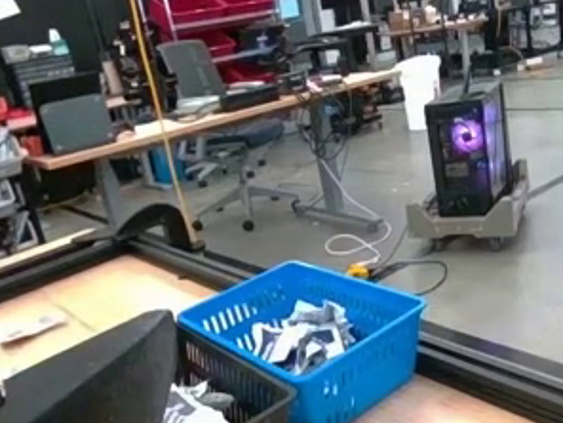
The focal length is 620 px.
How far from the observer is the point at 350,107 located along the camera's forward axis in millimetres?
4358

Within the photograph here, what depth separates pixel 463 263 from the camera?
2258 millimetres

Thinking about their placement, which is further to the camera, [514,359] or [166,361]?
[514,359]

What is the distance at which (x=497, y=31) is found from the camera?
4.052 meters

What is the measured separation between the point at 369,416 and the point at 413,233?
224.0 cm

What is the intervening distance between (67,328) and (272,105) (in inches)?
83.54

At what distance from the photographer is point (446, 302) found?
6.620 ft

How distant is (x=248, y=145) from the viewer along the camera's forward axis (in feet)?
13.625

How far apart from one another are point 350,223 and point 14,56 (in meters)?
1.674

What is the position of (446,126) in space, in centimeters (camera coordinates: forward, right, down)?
(239.0, 65.2, -33.3)

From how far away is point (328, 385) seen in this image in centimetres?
37.2

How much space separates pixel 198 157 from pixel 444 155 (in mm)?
2008

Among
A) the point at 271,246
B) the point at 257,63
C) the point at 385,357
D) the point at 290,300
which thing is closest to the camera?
the point at 385,357

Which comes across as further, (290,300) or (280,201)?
(280,201)

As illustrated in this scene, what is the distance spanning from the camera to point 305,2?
4.051m

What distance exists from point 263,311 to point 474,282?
174.2 centimetres

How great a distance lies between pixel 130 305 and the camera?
2.213 feet

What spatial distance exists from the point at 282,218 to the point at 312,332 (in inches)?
107.92

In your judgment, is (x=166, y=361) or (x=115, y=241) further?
(x=115, y=241)

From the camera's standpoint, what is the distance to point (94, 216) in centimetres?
319.6

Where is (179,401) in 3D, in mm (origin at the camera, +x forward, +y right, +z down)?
(391, -63, 119)

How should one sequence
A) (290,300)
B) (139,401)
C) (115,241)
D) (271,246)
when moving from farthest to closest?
(271,246), (115,241), (290,300), (139,401)

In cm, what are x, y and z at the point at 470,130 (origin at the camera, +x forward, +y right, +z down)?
(235.2, 74.0, -31.4)
